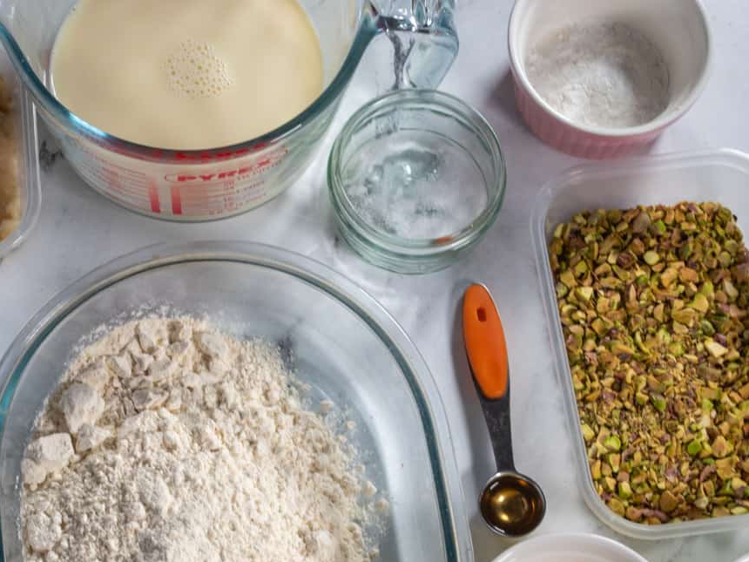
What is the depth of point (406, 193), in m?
0.580
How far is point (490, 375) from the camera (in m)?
0.551
